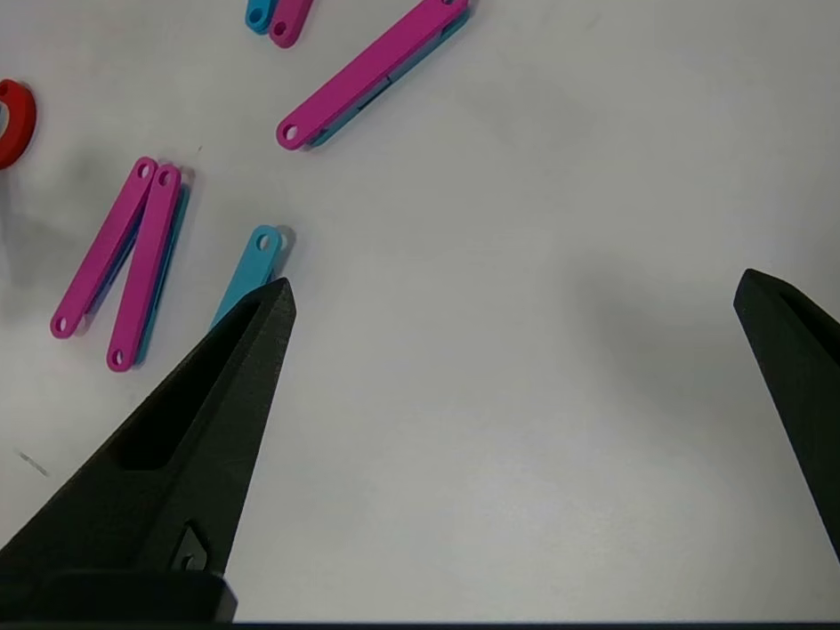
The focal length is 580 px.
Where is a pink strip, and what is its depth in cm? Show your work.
Position in the image: (120, 222)
Edges: (57, 337), (153, 160)
Span in the image = sqrt((153 - 57)**2 + (337 - 160)**2) = 201 px
Actual span ~ 13.2 cm
Distance = focal length * actual span / span in the image = 580 * 13.2 / 201 = 38.1 cm
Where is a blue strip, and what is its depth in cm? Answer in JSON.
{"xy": [258, 259], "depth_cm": 31.8}
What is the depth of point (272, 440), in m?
0.312
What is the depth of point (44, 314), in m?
0.390
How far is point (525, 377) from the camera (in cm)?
27.0
